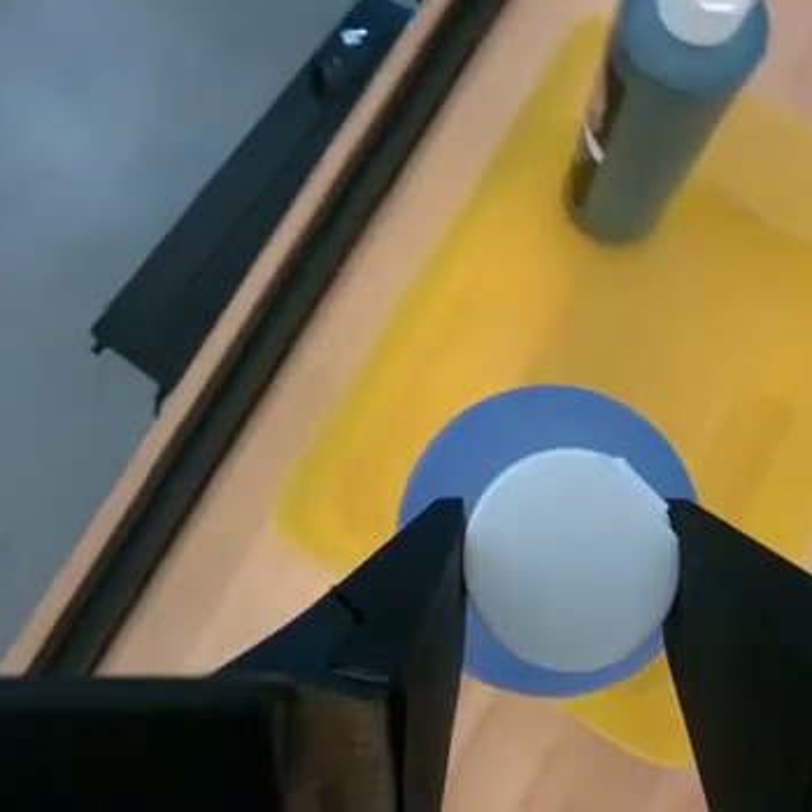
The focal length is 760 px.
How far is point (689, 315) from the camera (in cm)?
36.5
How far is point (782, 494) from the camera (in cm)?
34.3
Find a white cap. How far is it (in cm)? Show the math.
Position in the image: (696, 22)
Endpoints: (659, 10), (748, 10)
Size in pixels = 748 − 659 = 89 px
Real size ≈ 2.5 cm
Depth = focal length × real size ÷ size in pixels = 760 × 2.5 ÷ 89 = 21.3 cm
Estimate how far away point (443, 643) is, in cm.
8.1
